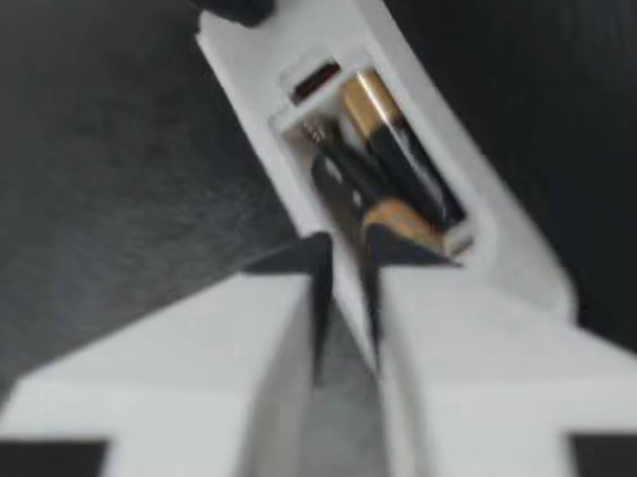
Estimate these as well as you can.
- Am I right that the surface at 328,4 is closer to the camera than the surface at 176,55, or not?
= yes
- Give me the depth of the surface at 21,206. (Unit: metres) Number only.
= 0.306
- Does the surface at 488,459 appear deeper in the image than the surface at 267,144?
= no
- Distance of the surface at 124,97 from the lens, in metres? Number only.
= 0.294
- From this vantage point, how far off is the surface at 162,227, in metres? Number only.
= 0.276
